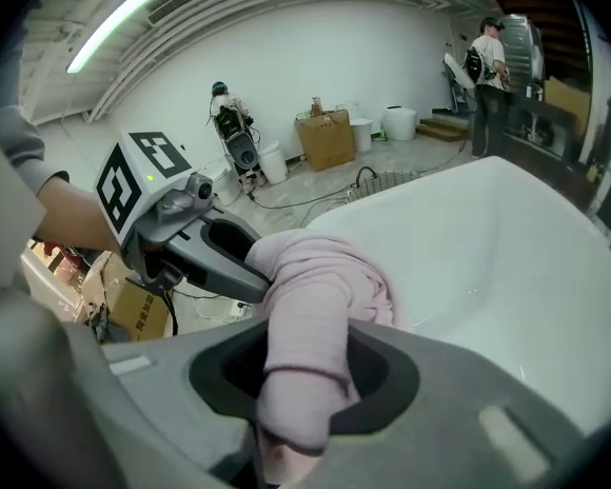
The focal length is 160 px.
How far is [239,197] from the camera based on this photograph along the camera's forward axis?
225.1 cm

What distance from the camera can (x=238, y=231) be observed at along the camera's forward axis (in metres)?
0.19

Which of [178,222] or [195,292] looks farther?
[195,292]

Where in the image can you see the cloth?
[313,288]

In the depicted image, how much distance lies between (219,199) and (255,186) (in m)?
0.60

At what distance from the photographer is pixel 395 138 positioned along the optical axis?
2.12m

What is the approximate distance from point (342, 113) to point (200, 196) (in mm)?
2110

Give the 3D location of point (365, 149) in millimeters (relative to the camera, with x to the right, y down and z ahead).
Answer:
(874, -1395, 2037)

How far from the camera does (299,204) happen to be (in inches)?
62.17

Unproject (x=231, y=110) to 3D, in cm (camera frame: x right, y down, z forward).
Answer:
(-88.7, -158.7, 144.0)

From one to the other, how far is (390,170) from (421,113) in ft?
7.30

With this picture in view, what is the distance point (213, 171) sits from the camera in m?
2.03

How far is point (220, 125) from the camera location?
4.940 feet

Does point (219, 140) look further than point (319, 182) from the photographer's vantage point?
Yes

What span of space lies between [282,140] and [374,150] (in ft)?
4.75

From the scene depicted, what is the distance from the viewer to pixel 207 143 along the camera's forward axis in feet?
6.82

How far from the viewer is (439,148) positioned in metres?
1.61
